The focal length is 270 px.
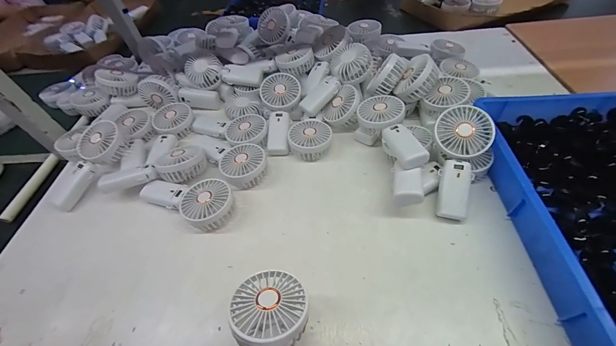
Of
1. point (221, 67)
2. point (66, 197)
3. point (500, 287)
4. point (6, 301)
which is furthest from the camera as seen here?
point (221, 67)

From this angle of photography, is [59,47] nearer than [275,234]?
No

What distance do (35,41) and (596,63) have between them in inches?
82.92

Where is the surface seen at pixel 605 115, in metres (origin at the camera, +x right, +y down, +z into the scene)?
(0.555, -0.108, 0.509)

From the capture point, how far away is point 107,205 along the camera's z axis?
523 millimetres

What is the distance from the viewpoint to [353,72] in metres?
0.565

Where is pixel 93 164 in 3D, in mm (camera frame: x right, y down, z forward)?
(-433, -17, 551)

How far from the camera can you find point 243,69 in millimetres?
675

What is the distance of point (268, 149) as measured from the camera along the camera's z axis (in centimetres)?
55.3

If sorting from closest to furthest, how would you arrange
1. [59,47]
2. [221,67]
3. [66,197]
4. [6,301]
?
[6,301] < [66,197] < [221,67] < [59,47]

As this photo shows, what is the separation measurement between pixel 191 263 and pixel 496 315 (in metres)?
0.442

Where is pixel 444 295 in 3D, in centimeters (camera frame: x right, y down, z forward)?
(19.1, 17.0, 38.0)

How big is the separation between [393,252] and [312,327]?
0.527 ft

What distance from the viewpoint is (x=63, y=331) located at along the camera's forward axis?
386 millimetres

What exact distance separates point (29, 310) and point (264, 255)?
0.365 meters

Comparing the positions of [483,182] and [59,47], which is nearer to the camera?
[483,182]

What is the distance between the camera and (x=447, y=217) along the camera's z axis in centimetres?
44.2

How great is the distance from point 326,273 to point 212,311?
0.170 metres

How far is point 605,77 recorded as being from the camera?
72.6 cm

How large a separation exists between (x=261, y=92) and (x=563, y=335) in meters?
0.617

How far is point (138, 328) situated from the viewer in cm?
38.0

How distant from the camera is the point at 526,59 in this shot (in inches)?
28.51

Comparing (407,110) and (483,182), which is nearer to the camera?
(483,182)
